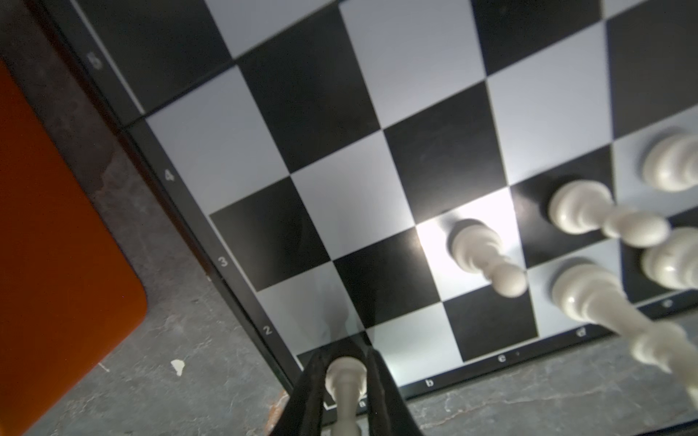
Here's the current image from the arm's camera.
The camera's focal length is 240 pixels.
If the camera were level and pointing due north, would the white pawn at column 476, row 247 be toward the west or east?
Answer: east
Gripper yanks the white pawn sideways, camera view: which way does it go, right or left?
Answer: left
